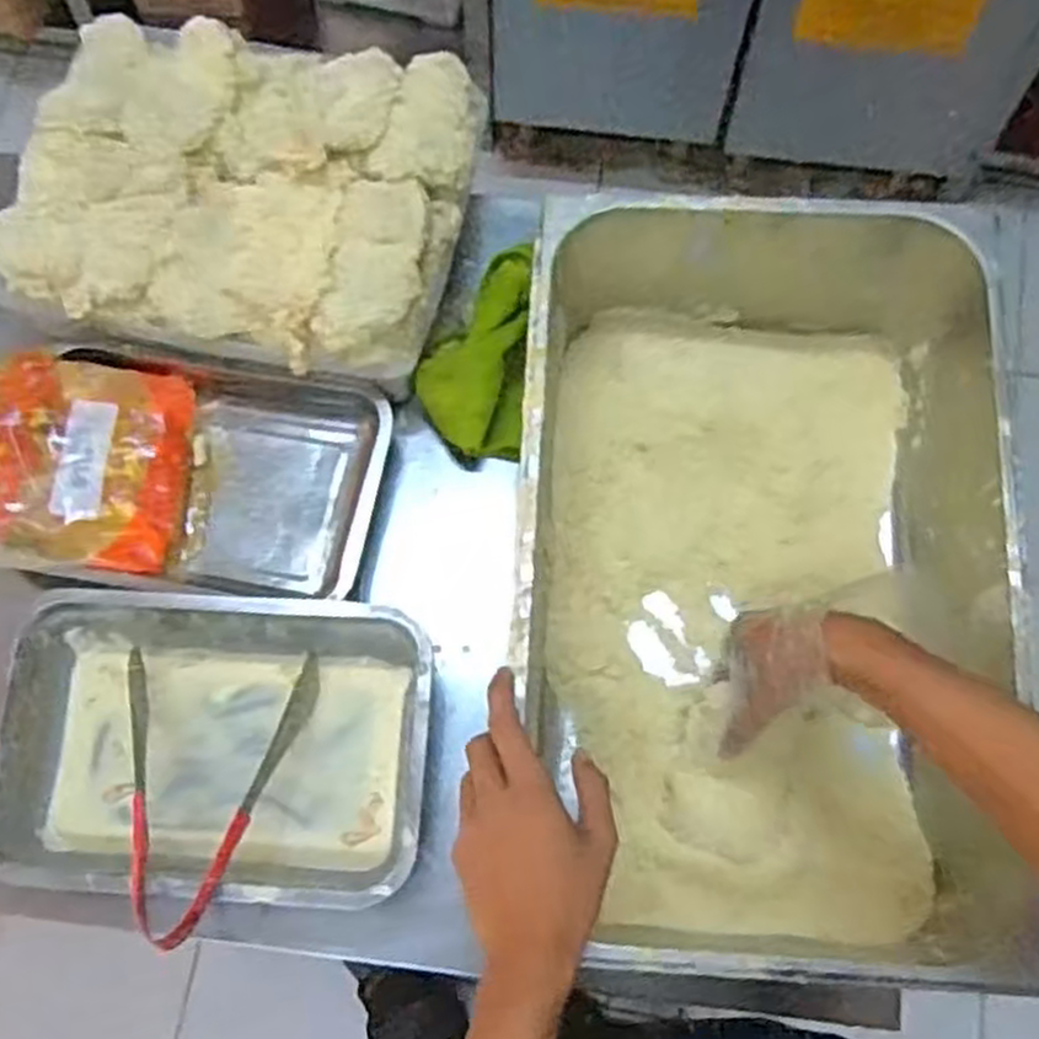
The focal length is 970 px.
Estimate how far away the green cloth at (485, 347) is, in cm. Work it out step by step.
Opposite edges: (492, 258), (478, 465)
True size ≈ 16.6 cm
Size in the image = √((492 − 478)² + (465 − 258)²) = 207 px
Depth = focal length × true size ÷ size in the image = 970 × 16.6 ÷ 207 = 77.8 cm
